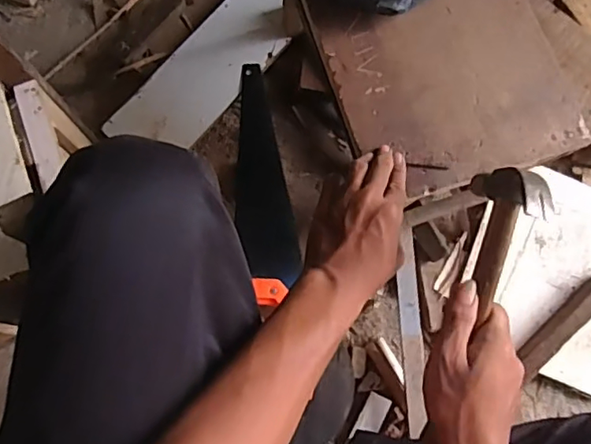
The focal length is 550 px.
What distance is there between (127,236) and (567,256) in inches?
25.76

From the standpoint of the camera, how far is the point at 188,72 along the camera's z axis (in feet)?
2.53

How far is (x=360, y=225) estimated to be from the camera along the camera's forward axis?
479mm

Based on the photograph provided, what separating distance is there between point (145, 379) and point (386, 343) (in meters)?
0.47

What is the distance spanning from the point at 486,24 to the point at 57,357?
507 millimetres

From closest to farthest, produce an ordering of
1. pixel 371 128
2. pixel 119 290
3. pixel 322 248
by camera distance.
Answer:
pixel 119 290, pixel 322 248, pixel 371 128

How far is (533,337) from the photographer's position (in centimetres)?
75.0

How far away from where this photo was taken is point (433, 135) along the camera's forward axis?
0.55 m

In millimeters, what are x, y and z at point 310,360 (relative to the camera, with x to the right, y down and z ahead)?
(9, 96, 409)

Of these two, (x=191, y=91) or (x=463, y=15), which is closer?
(x=463, y=15)

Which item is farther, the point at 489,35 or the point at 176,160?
the point at 489,35

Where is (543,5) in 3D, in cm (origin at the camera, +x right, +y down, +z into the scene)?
(36.2, -32.1, 79.7)

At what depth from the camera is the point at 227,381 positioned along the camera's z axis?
0.37 meters

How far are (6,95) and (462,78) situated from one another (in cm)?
46.5

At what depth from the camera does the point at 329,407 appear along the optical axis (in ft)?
2.37

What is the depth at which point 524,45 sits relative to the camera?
22.30 inches

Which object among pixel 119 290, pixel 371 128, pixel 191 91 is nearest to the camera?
pixel 119 290

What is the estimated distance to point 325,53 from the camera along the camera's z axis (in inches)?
22.21

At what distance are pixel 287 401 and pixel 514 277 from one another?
504 mm

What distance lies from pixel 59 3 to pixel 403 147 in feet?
2.07

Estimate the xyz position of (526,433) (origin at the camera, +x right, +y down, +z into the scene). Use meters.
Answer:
(0.220, 0.198, 0.583)

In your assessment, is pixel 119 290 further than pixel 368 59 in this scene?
No

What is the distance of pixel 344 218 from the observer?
19.16 inches
